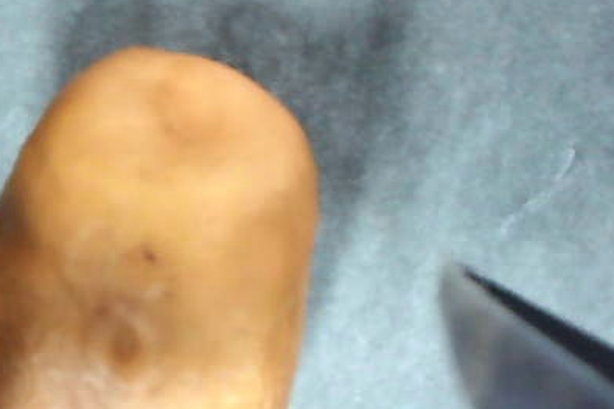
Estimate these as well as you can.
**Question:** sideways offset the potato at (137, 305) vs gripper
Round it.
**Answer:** left 0.01 m

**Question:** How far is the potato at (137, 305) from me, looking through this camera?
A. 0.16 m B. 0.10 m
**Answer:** B

